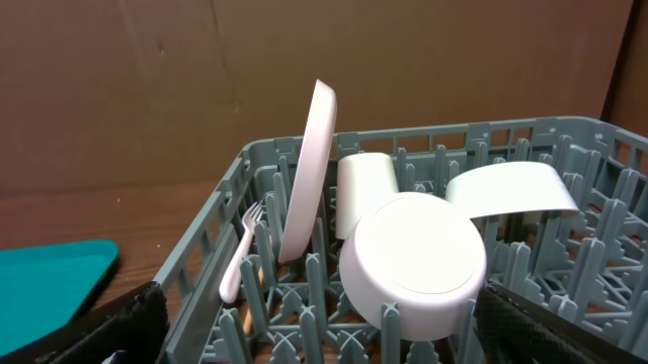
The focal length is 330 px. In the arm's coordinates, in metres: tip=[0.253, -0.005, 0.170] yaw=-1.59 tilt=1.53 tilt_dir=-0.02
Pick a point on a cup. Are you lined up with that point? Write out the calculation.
Cup: at (361, 189)
Spot straight below the gripper: below the picture
Gap right in the picture ≈ 0.032 m
Gap up in the picture ≈ 0.214 m
Picture right, in the arm's axes = (cos(yaw), sin(yaw)) = (cos(-1.59), sin(-1.59)) = (-0.019, -1.000)
Picture up, in the arm's axes = (-sin(yaw), cos(yaw)) = (1.000, -0.019)
Move = gap right × picture right + gap up × picture up = 0.032 × (-0.019, -1.000) + 0.214 × (1.000, -0.019) = (0.213, -0.036) m
New position = tip + move = (0.253, -0.005) + (0.213, -0.036) = (0.466, -0.041) m
Distance to move = √(0.213² + (-0.036)²) = 0.216 m
Lined up (within 0.02 m)? 0.216 ≥ 0.02, so no
